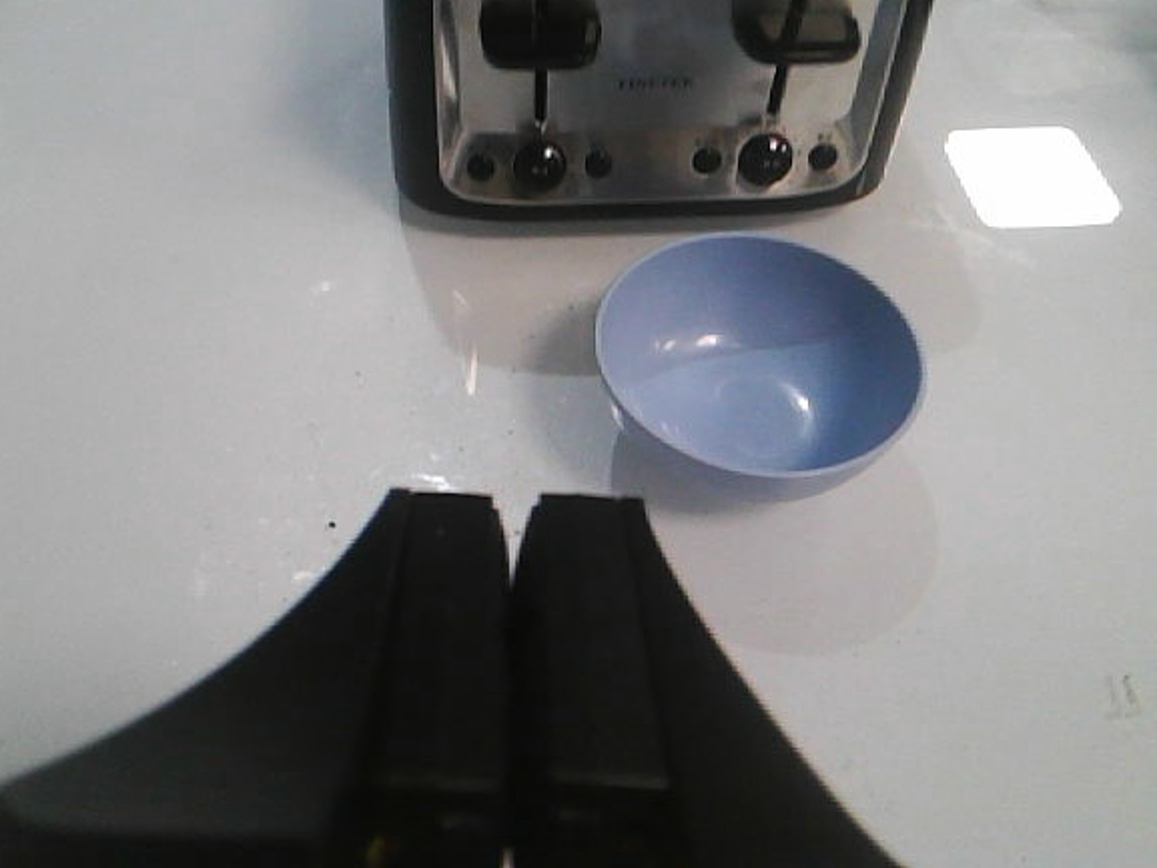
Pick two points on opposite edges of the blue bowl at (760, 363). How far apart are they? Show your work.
Real size: about 13.3 cm
Edge pixels: (602, 304), (914, 408)
Apparent size = sqrt((914 - 602)^2 + (408 - 304)^2) = 329 px
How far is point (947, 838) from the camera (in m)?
0.335
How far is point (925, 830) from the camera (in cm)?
33.7
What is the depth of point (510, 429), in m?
0.450
